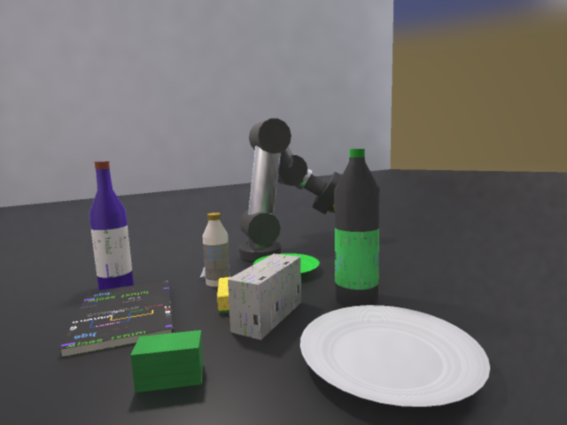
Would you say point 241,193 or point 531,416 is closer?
point 531,416

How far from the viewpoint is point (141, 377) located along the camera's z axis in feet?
1.515

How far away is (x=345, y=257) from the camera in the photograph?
683mm

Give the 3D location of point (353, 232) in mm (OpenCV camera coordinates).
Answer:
(133, 38, 666)

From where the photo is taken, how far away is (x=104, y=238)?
0.781 meters

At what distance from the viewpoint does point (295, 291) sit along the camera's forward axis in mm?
696

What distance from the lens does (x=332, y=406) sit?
427 mm

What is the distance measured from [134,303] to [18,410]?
283mm

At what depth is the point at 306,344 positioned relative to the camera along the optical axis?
1.730 ft

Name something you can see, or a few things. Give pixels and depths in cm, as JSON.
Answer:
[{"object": "bottle", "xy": [110, 234], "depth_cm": 78.3}, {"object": "book", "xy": [119, 318], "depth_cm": 64.7}, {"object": "box", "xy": [264, 295], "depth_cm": 58.6}]

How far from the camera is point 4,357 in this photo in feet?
1.829

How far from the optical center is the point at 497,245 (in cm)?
109.5

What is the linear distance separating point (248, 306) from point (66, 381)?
275mm

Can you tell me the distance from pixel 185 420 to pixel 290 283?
309 mm

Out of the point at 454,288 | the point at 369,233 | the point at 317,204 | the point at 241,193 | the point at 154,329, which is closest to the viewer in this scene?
the point at 154,329

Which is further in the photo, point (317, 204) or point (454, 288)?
point (317, 204)

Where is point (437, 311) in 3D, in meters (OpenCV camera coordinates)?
(0.294, 0.189, 0.668)

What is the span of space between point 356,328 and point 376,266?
0.142m
